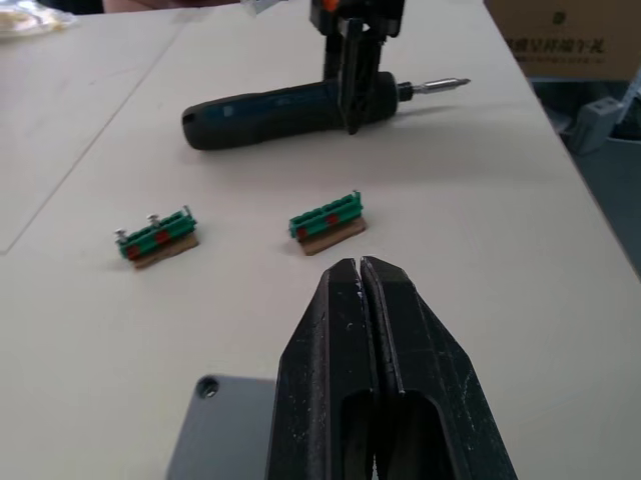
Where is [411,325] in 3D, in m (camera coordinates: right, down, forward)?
(0.016, 0.015, 0.067)

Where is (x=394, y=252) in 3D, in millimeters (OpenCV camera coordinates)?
(43, 8, 232)

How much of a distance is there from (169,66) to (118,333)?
367 mm

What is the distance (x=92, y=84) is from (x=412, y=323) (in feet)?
1.653

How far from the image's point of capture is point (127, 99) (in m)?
0.406

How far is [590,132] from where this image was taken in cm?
118.9

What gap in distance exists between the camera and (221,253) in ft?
0.803

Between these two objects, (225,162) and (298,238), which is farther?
(225,162)

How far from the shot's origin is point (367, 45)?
0.251 metres

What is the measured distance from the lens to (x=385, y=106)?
0.996 ft

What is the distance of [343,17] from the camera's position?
0.826 ft

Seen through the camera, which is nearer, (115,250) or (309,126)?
(115,250)

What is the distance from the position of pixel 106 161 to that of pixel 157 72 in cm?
18.0

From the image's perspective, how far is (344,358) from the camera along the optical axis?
6.1 cm

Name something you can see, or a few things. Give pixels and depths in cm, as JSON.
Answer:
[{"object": "lid", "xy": [215, 431], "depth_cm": 12.0}]

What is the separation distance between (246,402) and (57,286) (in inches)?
7.07

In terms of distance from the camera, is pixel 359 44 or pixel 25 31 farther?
pixel 25 31

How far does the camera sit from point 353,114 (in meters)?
0.284
